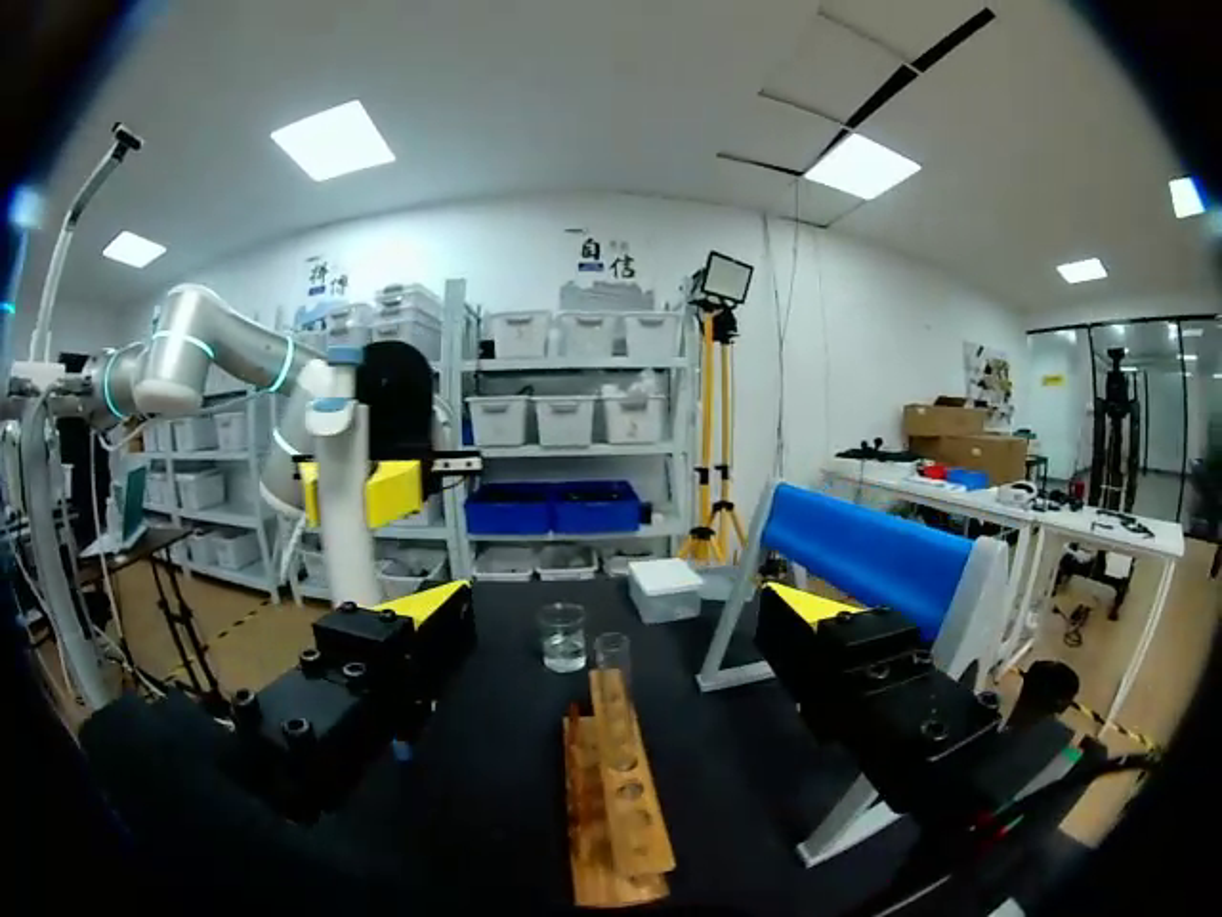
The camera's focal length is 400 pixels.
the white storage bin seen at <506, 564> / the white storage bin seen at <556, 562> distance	28.6 cm
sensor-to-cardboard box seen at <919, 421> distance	253.1 cm
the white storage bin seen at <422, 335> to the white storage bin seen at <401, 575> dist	127.7 cm
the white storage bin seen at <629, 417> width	27.3 cm
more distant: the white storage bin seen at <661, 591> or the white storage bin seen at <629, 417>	the white storage bin seen at <629, 417>
